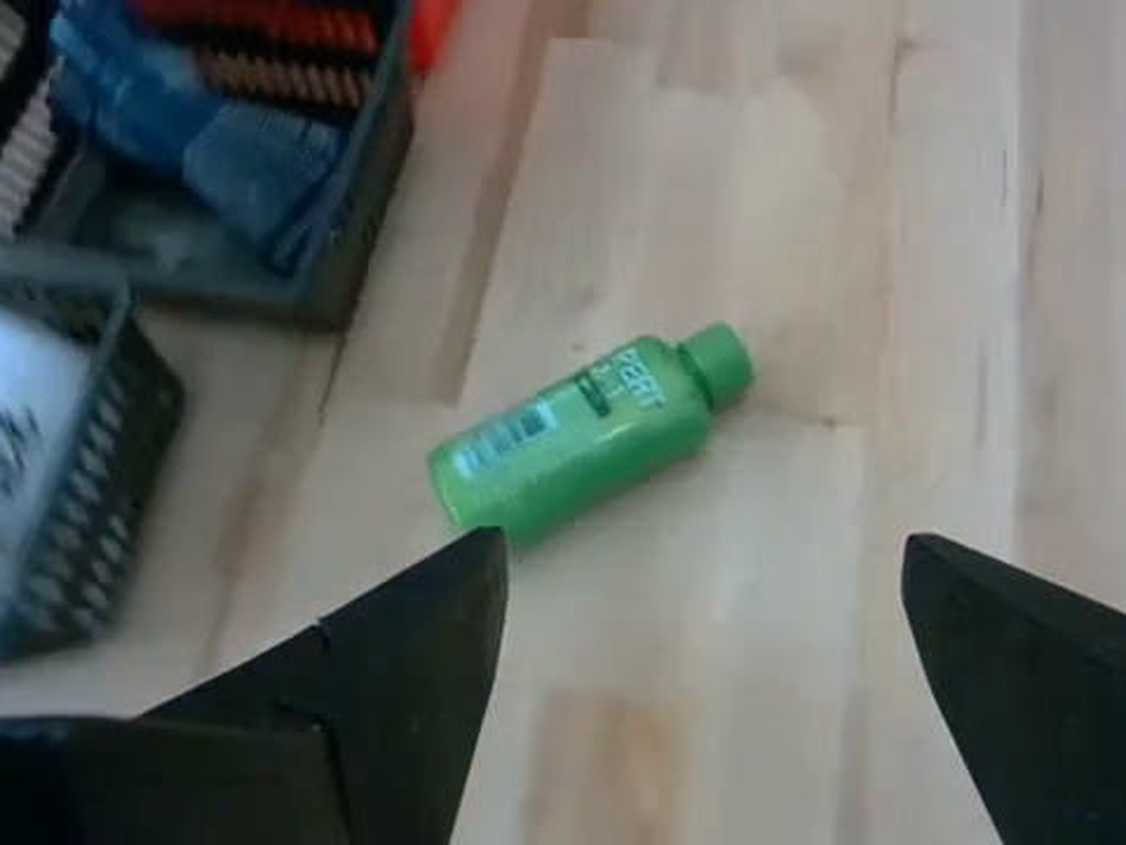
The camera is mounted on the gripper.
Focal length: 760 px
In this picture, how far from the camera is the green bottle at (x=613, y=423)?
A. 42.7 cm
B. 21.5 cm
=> B
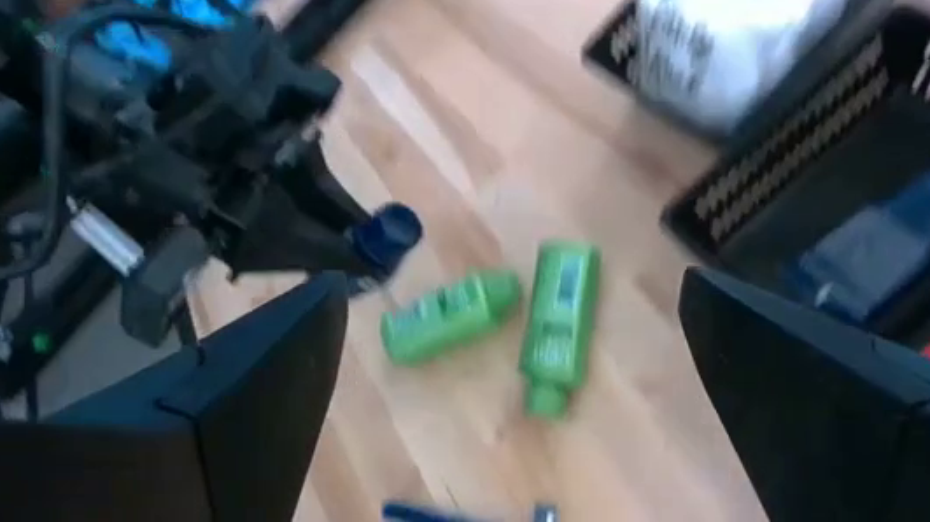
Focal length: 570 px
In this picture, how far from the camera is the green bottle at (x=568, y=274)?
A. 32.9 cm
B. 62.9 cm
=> A
